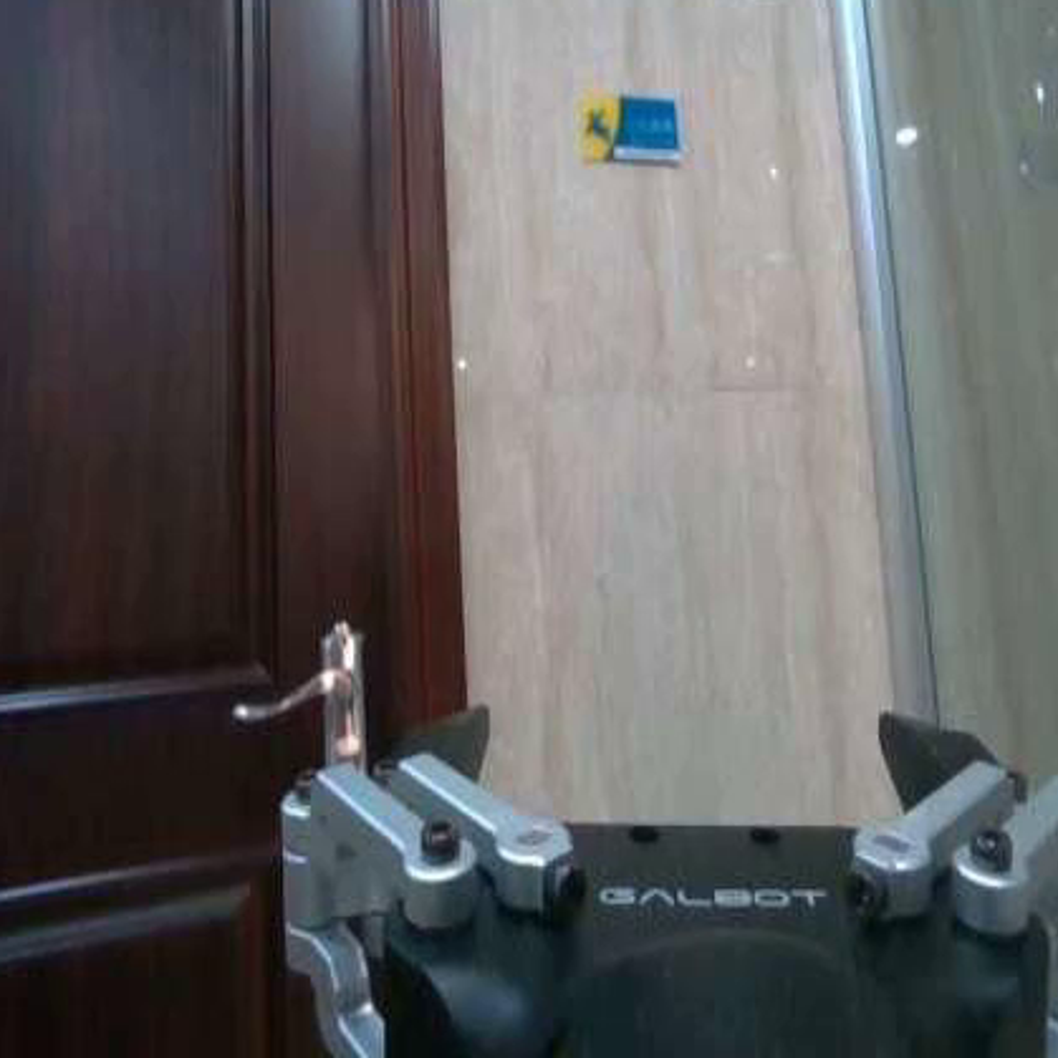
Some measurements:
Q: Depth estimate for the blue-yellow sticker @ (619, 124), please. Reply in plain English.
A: The distance between the lens and the blue-yellow sticker @ (619, 124) is 93.1 cm.
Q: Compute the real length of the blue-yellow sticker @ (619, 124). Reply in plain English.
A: Along its longest axis, the blue-yellow sticker @ (619, 124) measures 11.5 cm.
